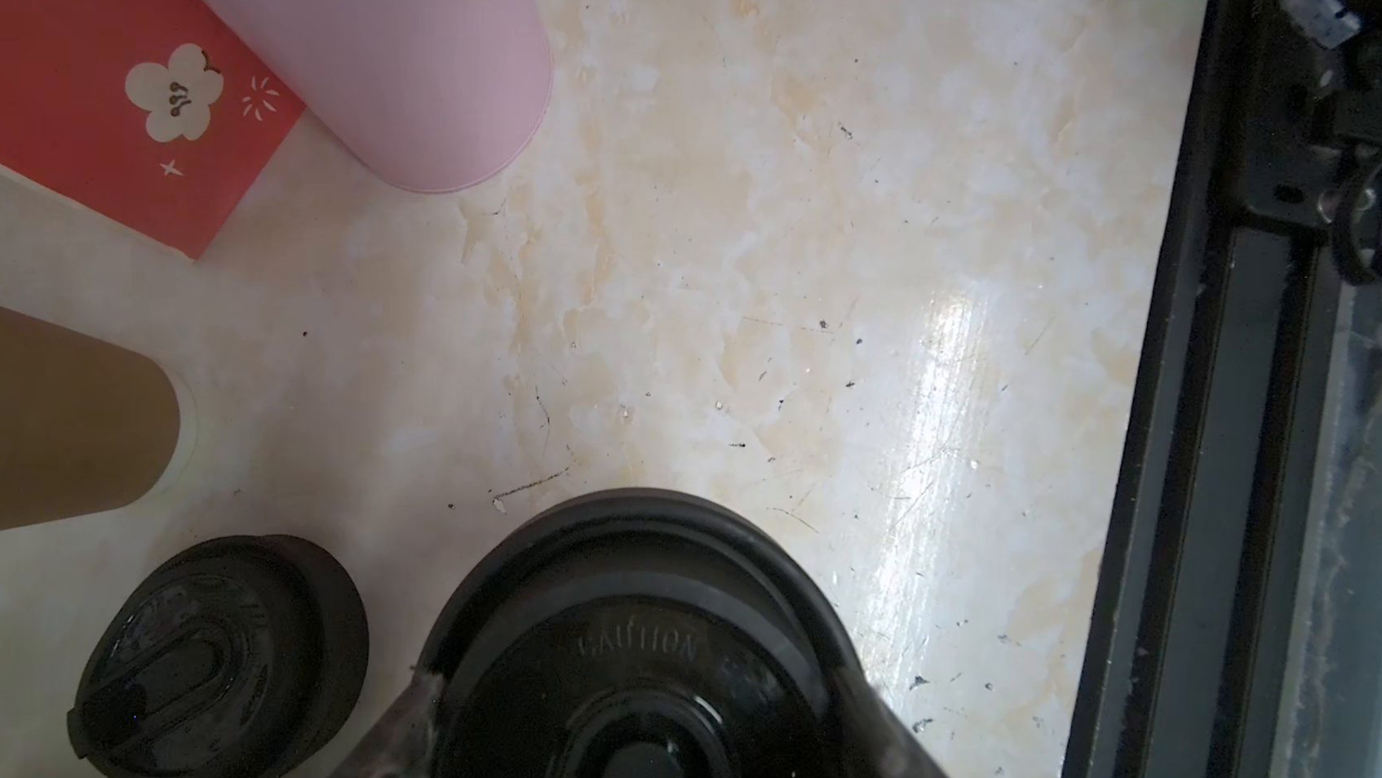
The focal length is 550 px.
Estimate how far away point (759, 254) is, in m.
0.236
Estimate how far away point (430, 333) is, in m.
0.245
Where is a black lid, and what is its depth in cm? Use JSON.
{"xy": [230, 658], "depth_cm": 19.3}
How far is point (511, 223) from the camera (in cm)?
24.8
